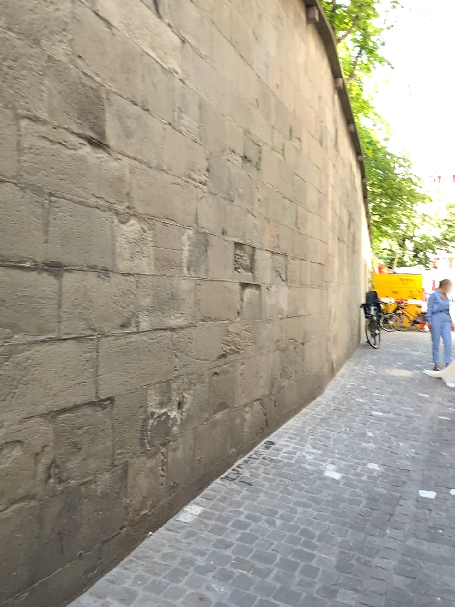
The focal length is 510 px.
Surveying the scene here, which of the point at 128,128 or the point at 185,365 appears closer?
the point at 128,128

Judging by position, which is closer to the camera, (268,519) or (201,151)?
(268,519)

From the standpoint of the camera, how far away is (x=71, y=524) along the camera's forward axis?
2.17 meters

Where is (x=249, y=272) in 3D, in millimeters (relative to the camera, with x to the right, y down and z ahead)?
(165, -235, 4090)

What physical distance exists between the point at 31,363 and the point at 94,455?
0.59 metres

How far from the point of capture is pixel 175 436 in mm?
2988

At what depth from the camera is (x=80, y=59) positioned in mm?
2215

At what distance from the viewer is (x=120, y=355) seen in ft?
8.14

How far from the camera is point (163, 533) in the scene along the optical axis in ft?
8.93

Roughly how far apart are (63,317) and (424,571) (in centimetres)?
209

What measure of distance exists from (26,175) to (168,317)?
1.19 metres

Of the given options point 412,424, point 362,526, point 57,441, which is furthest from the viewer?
point 412,424

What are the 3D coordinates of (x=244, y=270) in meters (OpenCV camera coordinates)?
(0.12, -0.25, 3.99)

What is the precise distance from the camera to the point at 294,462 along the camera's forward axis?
3803mm

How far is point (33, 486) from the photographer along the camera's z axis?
6.55 feet

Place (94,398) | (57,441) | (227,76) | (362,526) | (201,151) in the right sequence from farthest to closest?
1. (227,76)
2. (201,151)
3. (362,526)
4. (94,398)
5. (57,441)

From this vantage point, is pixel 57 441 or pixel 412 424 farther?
pixel 412 424

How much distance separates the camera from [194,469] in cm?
324

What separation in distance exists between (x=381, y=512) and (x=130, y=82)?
9.26ft

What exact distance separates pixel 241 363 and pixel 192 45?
2251mm

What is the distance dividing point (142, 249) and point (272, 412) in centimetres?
251

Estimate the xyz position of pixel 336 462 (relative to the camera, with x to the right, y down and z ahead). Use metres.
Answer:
(0.82, 1.22, 3.85)

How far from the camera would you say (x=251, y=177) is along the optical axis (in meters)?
4.17
